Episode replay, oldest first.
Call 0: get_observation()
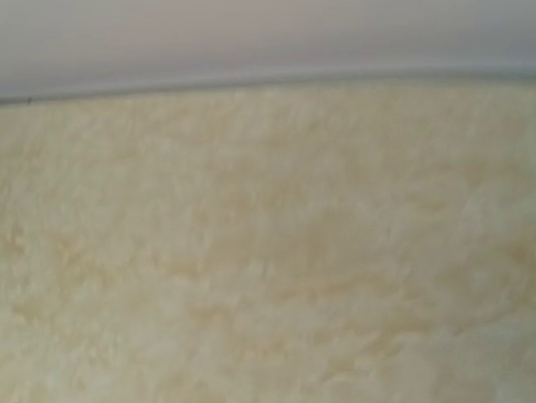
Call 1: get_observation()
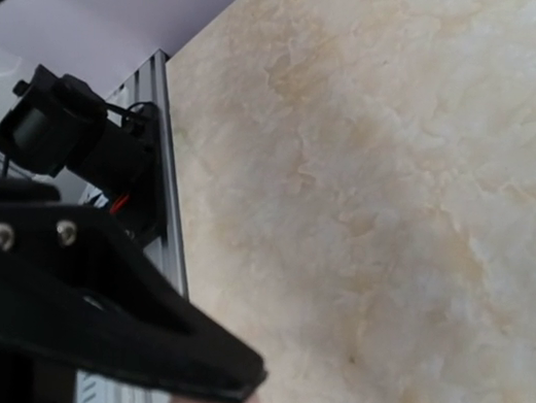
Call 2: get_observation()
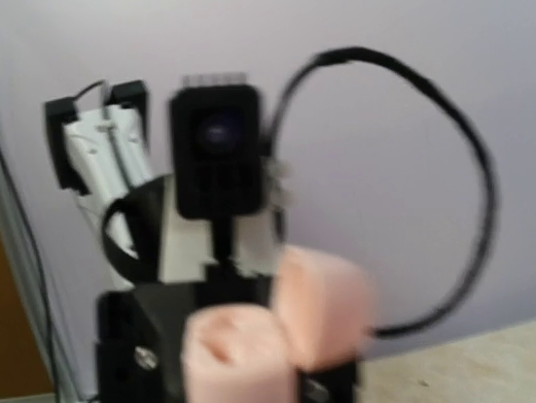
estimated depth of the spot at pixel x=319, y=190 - 71.9 centimeters
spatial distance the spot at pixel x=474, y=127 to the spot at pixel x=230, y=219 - 58.4 centimeters
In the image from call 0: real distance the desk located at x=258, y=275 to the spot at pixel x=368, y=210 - 8.9 centimeters
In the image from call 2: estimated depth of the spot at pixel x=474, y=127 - 69.3 centimeters
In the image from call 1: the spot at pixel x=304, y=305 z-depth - 30.9 centimeters
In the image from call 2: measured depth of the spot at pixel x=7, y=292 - 138.5 centimeters
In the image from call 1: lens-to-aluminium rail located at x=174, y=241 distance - 42.5 centimeters
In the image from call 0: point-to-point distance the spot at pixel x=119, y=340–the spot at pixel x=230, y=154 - 18.6 centimeters
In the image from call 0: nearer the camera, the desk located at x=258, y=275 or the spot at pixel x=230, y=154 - the desk located at x=258, y=275
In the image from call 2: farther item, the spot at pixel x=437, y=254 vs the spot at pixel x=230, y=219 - the spot at pixel x=437, y=254
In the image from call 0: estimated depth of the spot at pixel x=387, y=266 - 33.3 centimeters
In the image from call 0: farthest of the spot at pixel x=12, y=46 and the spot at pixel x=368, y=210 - the spot at pixel x=12, y=46
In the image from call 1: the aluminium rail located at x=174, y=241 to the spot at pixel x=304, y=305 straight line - 15.5 centimeters
